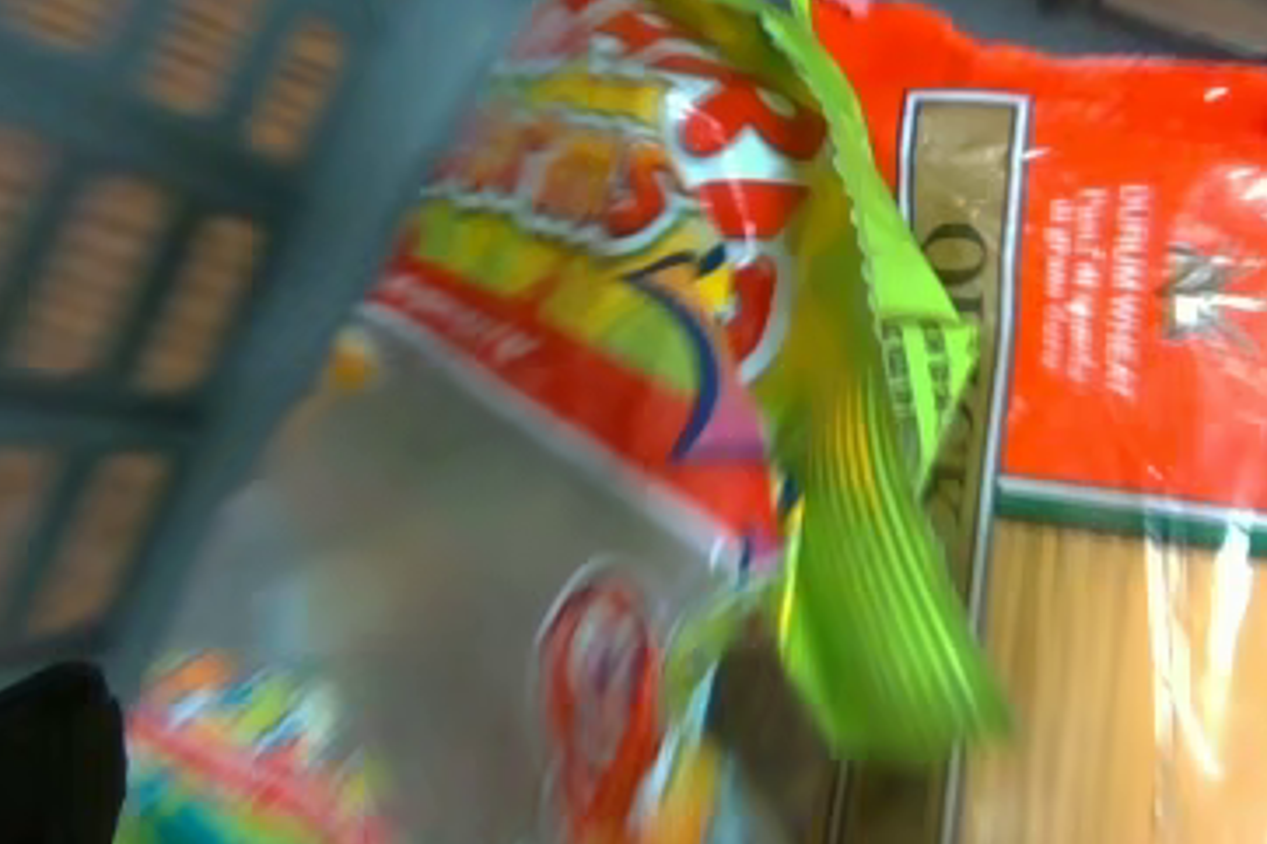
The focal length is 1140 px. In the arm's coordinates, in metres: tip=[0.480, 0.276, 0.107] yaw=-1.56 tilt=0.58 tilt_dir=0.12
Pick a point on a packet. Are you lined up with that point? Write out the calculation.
Packet: at (1163, 204)
Going straight down, the gripper lands at: (722, 647)
Offset right in the image ≈ 0.056 m
Offset up in the image ≈ 0.056 m
Image right, in the arm's axes = (cos(yaw), sin(yaw)) = (cos(-1.56), sin(-1.56)) = (0.011, -1.000)
Image up, in the arm's axes = (-sin(yaw), cos(yaw)) = (1.000, 0.011)
Move = offset right × image right + offset up × image up = 0.056 × (0.011, -1.000) + 0.056 × (1.000, 0.011) = (0.057, -0.055) m
Goal = tip + move = (0.480, 0.276) + (0.057, -0.055) = (0.537, 0.221) m
Distance to move = √(0.057² + (-0.055)²) = 0.079 m
Lined up (within 0.02 m)? 0.079 ≥ 0.02, so no
